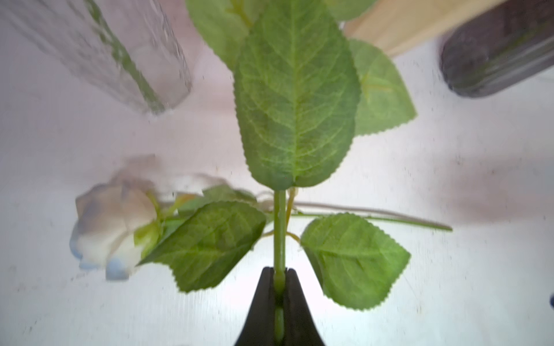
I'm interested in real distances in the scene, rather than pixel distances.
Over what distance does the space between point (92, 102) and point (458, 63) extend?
445mm

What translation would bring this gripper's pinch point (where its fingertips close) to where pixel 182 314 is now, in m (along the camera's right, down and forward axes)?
(-0.099, 0.091, 0.106)

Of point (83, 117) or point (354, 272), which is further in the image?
point (83, 117)

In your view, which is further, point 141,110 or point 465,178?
point 465,178

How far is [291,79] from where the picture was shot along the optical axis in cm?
6.0

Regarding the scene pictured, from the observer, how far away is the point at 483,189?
29.2 cm

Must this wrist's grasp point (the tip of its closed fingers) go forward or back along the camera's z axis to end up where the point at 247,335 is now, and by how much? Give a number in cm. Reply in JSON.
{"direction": "back", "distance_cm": 3.7}

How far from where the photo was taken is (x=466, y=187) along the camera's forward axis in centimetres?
28.5

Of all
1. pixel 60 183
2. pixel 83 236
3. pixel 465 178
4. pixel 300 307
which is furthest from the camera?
pixel 465 178

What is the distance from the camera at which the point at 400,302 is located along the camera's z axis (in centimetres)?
25.4

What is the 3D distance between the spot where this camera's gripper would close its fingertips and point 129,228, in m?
0.122

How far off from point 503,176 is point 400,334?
0.905 feet

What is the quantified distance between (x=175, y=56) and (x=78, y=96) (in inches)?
4.78

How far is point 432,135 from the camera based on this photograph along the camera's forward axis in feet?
0.909

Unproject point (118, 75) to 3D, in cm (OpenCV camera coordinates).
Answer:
(-11.6, -6.4, 14.0)

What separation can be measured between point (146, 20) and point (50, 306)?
251mm

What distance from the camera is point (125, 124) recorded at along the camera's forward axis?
0.200 metres

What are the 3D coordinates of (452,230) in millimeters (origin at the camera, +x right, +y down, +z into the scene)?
(250, 80, 276)

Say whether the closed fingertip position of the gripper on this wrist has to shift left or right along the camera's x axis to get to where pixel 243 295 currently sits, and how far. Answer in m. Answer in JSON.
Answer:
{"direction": "left", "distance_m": 0.039}

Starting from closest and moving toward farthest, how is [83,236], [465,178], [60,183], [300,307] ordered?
[300,307]
[83,236]
[60,183]
[465,178]

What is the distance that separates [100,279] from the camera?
0.619 feet

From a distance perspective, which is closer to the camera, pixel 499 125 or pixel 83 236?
pixel 83 236

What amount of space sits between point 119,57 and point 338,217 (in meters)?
0.163

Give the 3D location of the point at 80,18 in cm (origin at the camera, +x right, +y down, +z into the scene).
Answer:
(-9.9, -7.1, 9.7)

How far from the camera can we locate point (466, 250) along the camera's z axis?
28.0 centimetres

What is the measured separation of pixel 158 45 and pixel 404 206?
1.028 feet

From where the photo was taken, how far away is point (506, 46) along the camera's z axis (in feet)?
0.709
